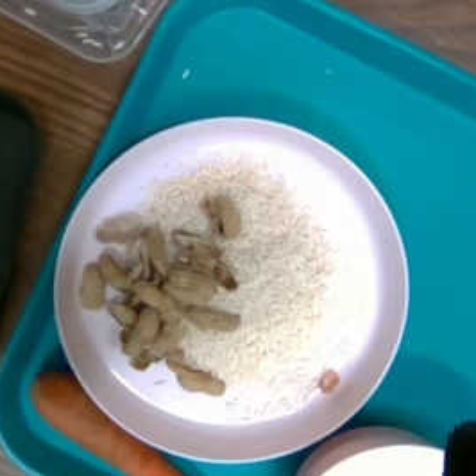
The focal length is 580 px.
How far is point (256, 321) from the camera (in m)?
0.32
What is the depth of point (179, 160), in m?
0.31
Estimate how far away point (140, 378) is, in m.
0.33
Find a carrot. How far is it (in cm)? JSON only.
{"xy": [63, 403], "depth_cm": 31.3}
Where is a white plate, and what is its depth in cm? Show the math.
Pixel: (174, 417)
Opposite edges: (54, 289), (407, 289)
Apparent size = 407 - 54 = 353 px
Real size ≈ 18.7 cm
Distance = focal length * real size / apparent size = 580 * 18.7 / 353 = 30.7 cm
